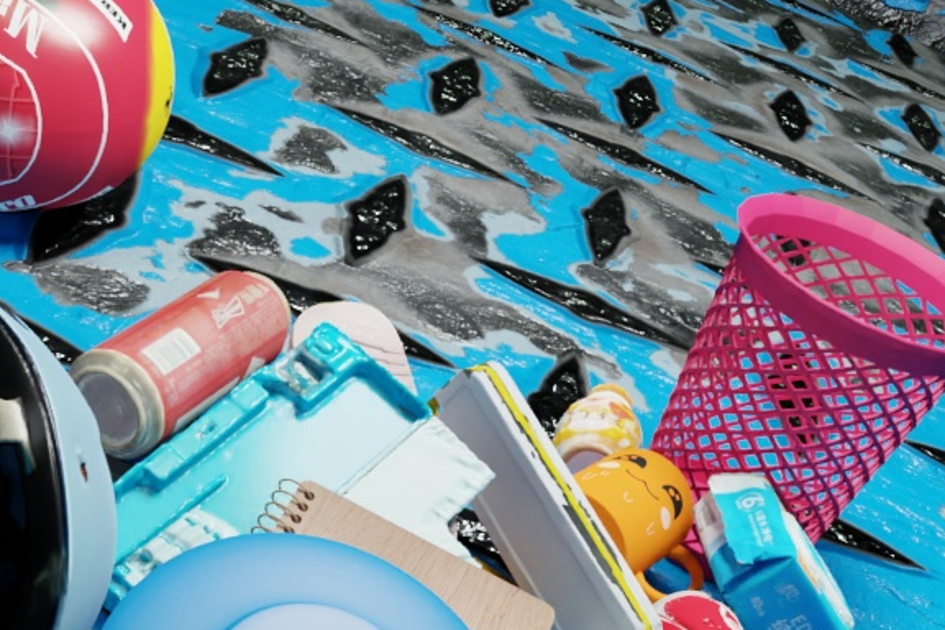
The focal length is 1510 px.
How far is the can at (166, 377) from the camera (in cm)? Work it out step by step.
Opposite edges: (94, 415), (287, 301)
True size: about 13.5 cm
Apparent size = sqrt((287 - 94)^2 + (415 - 301)^2) = 224 px
Depth = focal length * true size / apparent size = 1510 * 13.5 / 224 = 91.0 cm
